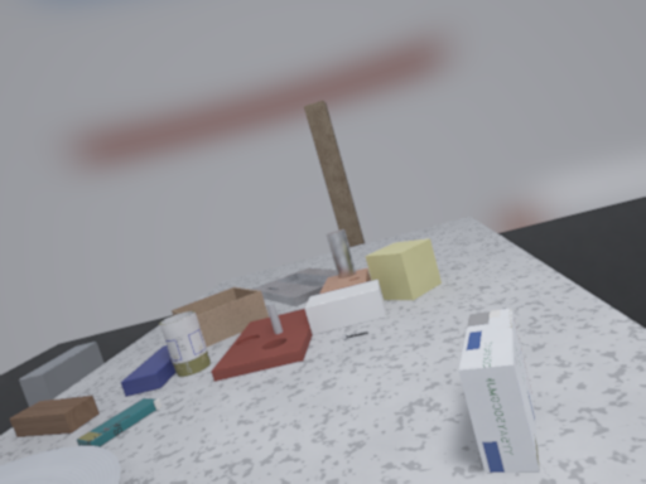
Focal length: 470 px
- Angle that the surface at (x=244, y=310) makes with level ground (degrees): 90
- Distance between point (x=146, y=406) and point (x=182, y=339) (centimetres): 9.3
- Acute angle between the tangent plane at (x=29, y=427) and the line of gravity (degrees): 0
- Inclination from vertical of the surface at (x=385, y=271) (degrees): 0
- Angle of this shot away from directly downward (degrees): 83
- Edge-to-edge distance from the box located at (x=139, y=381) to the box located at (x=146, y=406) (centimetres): 4.0
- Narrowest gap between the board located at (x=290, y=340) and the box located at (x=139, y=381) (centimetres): 7.0
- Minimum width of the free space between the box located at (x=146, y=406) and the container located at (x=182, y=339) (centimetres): 6.3
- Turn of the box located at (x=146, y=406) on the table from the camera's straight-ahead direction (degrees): 37
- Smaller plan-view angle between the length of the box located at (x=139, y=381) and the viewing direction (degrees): 8
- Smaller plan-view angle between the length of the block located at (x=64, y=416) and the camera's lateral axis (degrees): 21
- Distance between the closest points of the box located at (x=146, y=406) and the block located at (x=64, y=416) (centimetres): 4.7
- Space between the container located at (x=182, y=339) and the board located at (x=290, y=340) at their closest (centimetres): 2.6
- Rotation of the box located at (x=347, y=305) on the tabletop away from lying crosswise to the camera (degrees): 6
